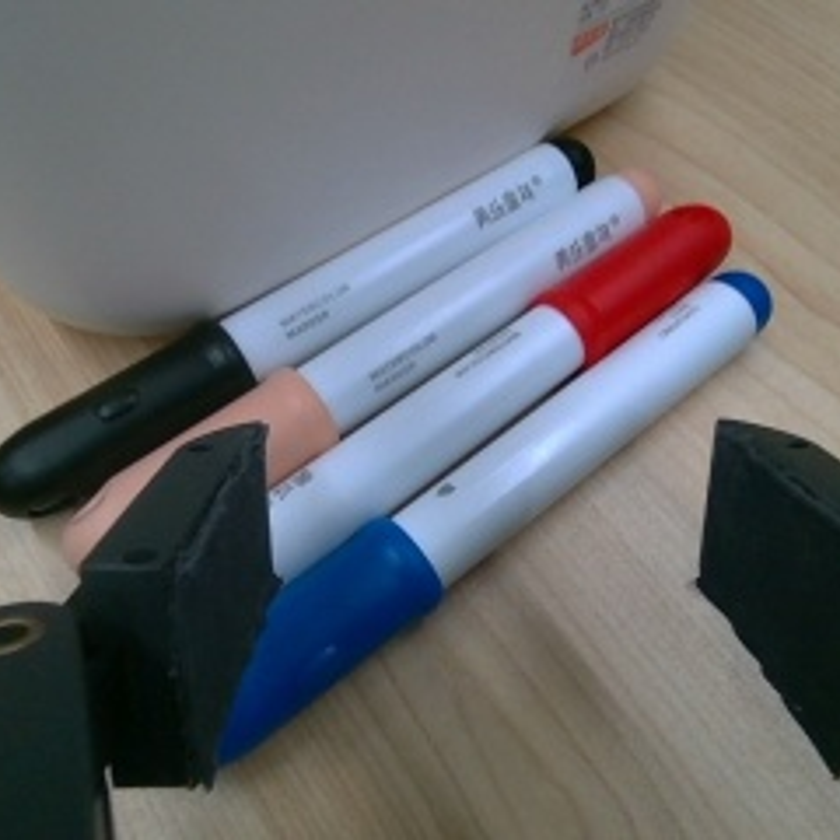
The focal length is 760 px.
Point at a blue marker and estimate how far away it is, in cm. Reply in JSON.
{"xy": [376, 586], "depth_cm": 11.6}
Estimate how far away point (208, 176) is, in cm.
11.2
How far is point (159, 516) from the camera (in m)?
0.072
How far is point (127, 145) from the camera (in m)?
0.101
